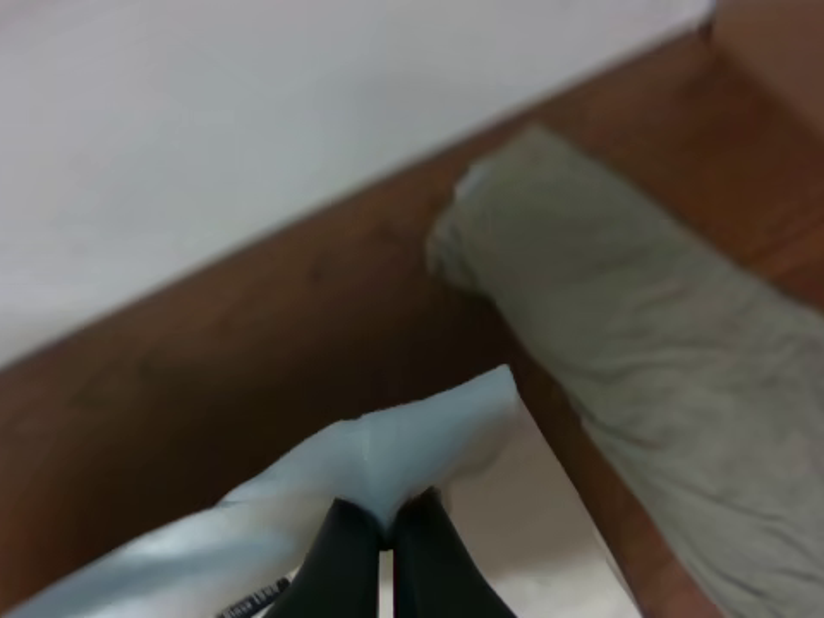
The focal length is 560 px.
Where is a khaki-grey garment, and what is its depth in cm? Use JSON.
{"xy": [761, 426], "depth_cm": 45.8}
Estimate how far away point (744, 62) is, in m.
0.626
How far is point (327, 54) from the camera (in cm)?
54.5
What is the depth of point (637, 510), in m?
0.469
